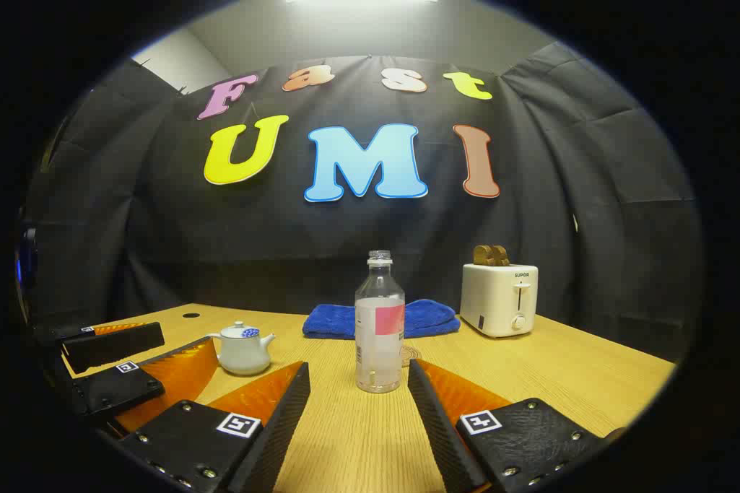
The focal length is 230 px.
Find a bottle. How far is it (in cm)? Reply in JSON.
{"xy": [379, 294], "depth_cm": 23.9}
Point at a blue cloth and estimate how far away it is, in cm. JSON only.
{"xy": [430, 318], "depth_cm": 47.6}
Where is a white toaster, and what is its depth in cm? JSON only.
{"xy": [497, 287], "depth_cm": 37.9}
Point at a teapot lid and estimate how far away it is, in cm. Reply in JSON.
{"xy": [237, 330], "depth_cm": 28.2}
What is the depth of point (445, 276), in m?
0.63
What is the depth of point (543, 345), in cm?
30.8
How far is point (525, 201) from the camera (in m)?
0.62
